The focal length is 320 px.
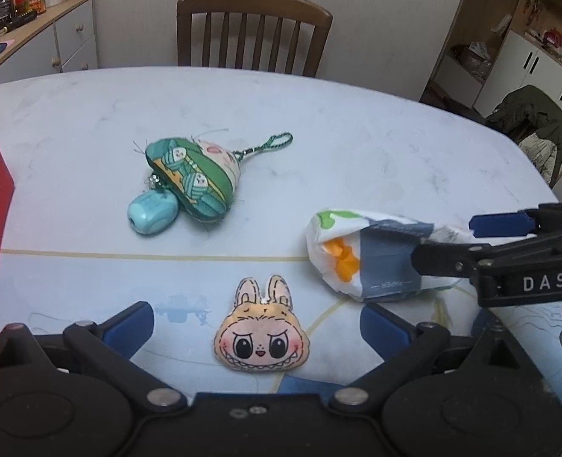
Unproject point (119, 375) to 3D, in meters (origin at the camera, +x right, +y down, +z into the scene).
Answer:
(-0.037, 0.035, 0.062)

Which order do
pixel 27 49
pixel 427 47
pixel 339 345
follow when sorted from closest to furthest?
pixel 339 345
pixel 27 49
pixel 427 47

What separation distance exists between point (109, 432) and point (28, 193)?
0.264 meters

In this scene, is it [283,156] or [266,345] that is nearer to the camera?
[266,345]

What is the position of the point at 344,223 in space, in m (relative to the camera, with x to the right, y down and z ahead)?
(0.036, -0.003, 0.180)

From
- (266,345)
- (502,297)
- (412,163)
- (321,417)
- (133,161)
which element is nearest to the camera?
(321,417)

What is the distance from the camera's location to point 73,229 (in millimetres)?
204

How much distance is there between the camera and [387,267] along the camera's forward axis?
196mm

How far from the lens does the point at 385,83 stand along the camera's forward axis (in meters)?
1.108

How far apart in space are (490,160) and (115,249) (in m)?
0.495

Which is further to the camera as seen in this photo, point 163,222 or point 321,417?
point 163,222

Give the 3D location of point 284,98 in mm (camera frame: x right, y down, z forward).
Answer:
(6, -158, 367)

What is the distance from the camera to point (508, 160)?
0.426 metres

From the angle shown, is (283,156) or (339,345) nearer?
(339,345)

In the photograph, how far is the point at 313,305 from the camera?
0.683 feet

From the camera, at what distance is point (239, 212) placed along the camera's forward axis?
24.4 centimetres

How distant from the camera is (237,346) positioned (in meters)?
0.160

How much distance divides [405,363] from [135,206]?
194mm

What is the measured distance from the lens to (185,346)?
17.3 centimetres

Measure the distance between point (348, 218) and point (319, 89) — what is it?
28.5 centimetres

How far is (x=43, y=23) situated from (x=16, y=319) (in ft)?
2.291

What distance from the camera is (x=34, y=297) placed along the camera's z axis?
0.540 ft

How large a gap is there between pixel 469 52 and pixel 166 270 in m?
2.897
